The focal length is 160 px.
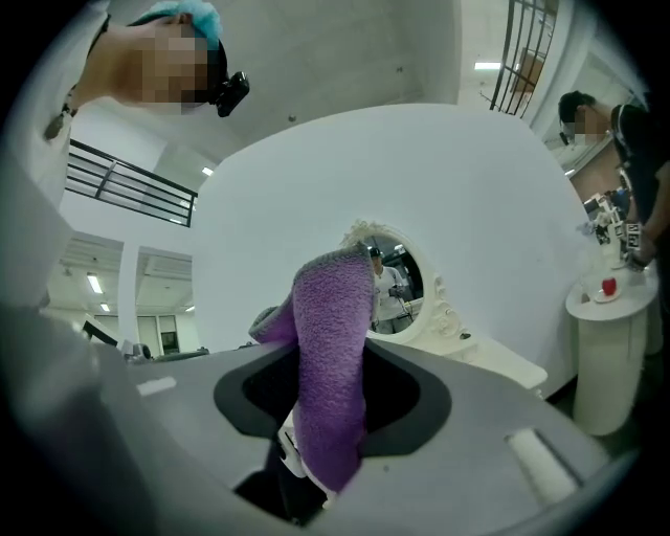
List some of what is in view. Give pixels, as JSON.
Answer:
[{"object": "mirror", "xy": [403, 273]}]

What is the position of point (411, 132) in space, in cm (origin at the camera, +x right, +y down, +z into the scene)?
(55.1, -94.5, 88.0)

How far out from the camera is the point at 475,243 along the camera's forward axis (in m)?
0.66

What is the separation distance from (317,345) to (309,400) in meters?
0.04

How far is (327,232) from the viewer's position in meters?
1.00

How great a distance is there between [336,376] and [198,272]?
7.986 feet

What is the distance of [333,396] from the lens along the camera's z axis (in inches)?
3.16

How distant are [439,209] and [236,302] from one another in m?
1.73

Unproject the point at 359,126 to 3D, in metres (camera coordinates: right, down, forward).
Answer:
(0.201, -1.133, 1.056)

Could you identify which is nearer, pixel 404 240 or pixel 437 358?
pixel 437 358

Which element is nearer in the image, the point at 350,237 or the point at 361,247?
the point at 361,247

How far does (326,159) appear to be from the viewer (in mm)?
1113

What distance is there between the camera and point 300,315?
96mm

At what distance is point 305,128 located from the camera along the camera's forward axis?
1304mm

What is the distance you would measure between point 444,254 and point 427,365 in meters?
0.84

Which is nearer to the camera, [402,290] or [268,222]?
[402,290]

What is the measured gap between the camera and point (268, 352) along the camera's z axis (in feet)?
0.26

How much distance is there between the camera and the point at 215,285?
4.933 feet
